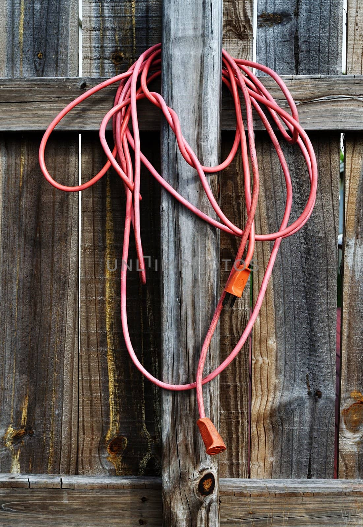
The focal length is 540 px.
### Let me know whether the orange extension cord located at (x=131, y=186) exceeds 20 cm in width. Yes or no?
Yes.

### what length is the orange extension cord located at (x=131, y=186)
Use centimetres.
64.0

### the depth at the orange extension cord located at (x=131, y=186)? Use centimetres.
82.8

